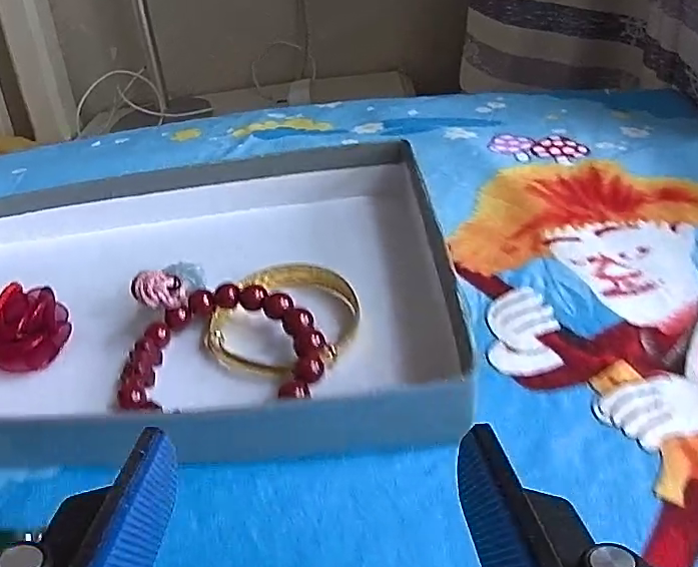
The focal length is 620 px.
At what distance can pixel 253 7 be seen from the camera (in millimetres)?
869

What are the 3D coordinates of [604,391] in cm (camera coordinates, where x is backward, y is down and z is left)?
(-21.6, 4.0, -9.6)

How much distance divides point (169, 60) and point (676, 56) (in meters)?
0.747

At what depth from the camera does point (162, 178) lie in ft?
1.070

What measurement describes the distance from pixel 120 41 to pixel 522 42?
0.632 meters

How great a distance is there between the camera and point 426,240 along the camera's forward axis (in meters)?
0.273

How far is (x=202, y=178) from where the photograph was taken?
0.326m

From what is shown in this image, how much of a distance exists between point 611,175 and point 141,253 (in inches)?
10.66

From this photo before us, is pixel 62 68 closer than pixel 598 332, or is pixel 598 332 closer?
pixel 598 332

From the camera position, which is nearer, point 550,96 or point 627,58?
point 550,96

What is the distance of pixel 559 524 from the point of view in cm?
8.5

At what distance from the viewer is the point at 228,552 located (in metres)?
0.179

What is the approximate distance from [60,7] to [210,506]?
3.043 ft

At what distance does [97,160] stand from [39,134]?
24.19 inches

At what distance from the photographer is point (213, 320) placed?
0.820 feet

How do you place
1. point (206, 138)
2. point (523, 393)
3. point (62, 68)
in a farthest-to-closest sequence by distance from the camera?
point (62, 68), point (206, 138), point (523, 393)

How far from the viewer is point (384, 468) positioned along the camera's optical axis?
0.659 ft

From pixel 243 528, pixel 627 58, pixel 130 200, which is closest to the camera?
pixel 243 528

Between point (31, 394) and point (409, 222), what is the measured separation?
19.3 cm

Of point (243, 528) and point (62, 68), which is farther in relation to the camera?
point (62, 68)

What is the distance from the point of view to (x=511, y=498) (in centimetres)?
9.1

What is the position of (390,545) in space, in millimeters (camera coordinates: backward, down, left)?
(-177, 80, -13)

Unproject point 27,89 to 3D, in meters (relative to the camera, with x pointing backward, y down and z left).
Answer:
(-0.854, -0.311, 0.507)
